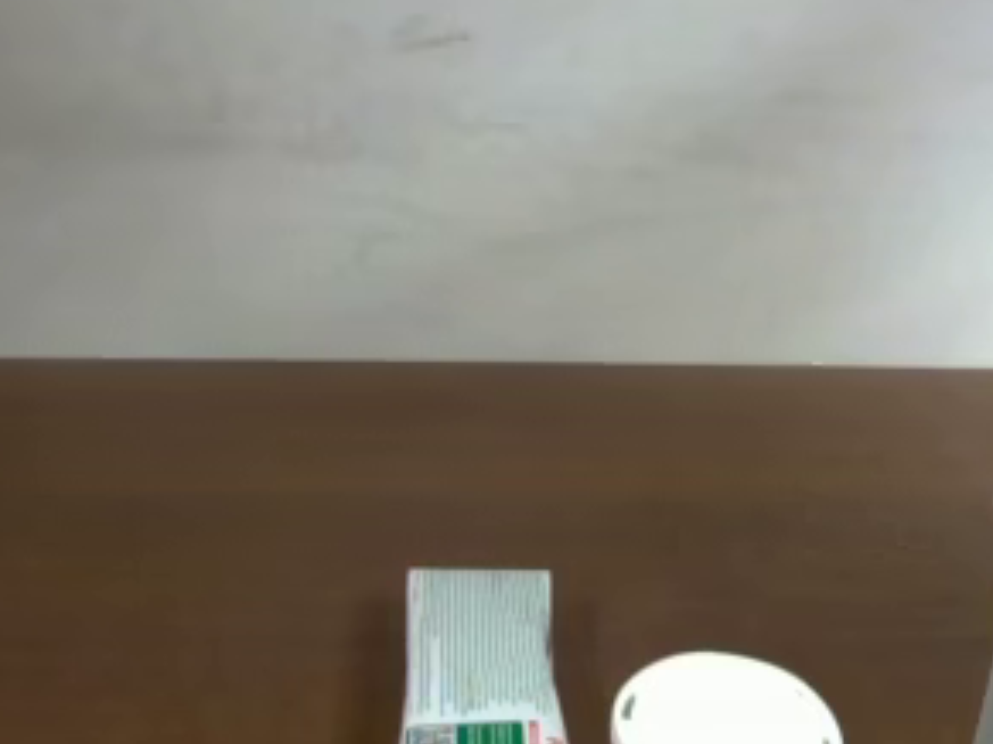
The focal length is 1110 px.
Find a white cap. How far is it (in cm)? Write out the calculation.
Position in the image: (725, 725)
Edges: (615, 740), (841, 740)
Apparent span = 841 - 615 = 226 px
Physical span ≈ 3.3 cm
Distance = focal length · physical span / apparent span = 1110 · 3.3 / 226 = 16.2 cm
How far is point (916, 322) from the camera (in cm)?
61.2
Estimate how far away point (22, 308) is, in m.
0.610
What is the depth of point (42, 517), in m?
0.478
